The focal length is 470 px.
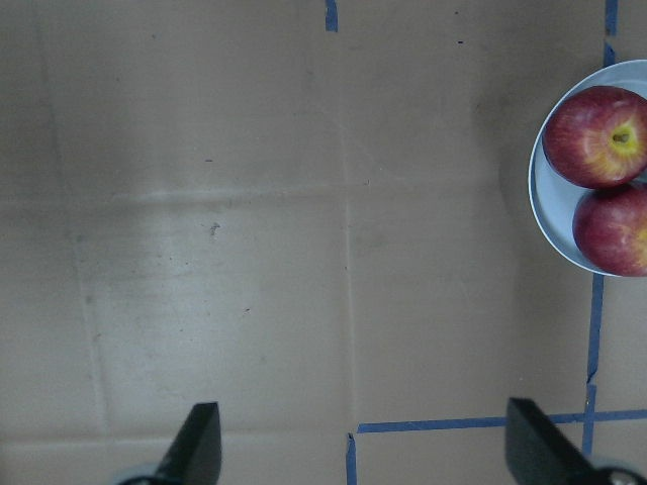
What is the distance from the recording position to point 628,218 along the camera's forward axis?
0.359 m

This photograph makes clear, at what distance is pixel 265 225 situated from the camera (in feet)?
1.390

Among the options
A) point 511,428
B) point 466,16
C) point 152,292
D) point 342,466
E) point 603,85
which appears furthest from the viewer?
point 342,466

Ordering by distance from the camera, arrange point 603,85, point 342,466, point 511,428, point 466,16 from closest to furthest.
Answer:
point 511,428 → point 603,85 → point 466,16 → point 342,466

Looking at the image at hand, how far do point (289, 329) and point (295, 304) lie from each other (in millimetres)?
26

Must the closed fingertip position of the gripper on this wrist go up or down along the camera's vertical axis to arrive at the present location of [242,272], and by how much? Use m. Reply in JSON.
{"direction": "up", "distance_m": 0.030}

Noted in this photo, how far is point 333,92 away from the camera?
40.3 centimetres

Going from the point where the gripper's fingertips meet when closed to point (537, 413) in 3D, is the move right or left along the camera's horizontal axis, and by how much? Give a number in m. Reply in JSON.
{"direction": "right", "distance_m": 0.048}

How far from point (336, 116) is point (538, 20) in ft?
0.615

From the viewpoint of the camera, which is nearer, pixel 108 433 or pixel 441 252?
pixel 441 252

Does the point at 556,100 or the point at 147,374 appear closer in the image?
the point at 556,100

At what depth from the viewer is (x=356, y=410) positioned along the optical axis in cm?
45.8

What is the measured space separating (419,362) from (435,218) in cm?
13.9

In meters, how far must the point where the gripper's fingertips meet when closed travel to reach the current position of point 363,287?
0.276

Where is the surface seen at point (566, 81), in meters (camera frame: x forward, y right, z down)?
(0.401, 0.204, -0.136)

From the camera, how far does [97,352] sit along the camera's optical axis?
17.53 inches

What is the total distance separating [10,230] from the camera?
42.3 cm

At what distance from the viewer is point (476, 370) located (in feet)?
1.476

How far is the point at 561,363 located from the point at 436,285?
0.481 feet

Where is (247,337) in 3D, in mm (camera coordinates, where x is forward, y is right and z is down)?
(443, -78, 94)

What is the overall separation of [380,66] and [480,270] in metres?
0.204

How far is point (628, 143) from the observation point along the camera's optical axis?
0.343 metres

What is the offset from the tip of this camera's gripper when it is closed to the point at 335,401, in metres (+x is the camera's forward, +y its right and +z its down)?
(0.296, -0.005, 0.098)

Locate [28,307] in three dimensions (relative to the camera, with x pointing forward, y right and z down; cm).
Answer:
(43.7, -28.2, 6.4)

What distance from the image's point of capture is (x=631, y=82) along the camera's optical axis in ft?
1.291

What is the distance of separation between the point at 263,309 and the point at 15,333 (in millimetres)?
237
